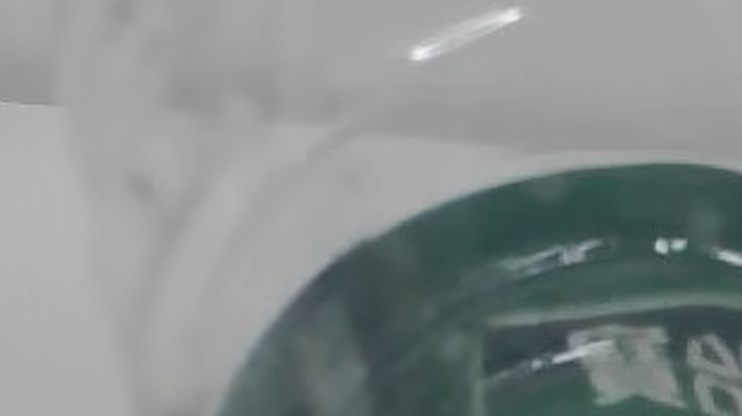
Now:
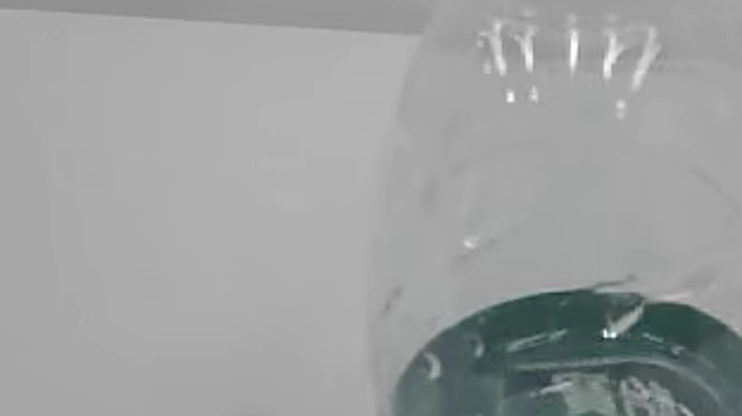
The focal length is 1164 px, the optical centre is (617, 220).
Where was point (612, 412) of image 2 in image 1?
moved
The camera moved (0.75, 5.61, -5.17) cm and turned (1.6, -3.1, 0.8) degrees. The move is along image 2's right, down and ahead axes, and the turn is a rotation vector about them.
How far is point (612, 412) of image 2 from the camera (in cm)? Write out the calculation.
In image 1: it moved, so can't triangulate
Estimated depth ≈ 15.5 cm
